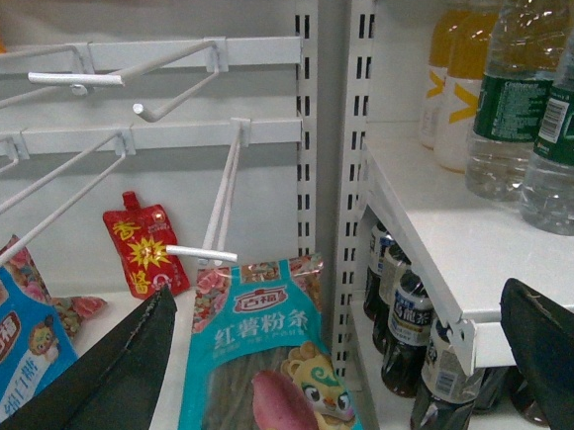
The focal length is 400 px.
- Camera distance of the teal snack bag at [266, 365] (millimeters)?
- 454 millimeters
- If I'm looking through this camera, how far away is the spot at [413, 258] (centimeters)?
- 35.6 centimeters
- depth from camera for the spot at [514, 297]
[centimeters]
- 9.3 centimeters
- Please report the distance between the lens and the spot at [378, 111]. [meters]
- 0.536 meters
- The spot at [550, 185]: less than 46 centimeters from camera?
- Yes
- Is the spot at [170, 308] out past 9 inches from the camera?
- No
